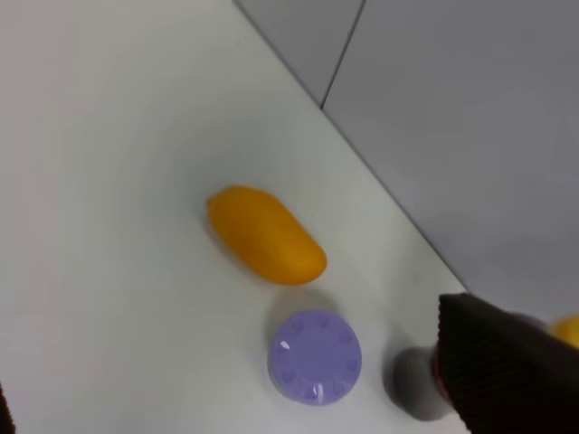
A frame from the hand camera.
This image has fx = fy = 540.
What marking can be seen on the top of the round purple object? It has a ring of small dots around its edge.
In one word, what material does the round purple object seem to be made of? Plastic
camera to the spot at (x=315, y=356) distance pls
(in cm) ~41.9 cm
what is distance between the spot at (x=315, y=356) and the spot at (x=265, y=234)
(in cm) ~10.3 cm
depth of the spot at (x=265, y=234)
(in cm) ~43.8 cm
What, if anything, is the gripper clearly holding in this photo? The gripper isn't clearly holding anything.
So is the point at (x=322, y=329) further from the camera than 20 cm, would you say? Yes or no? yes
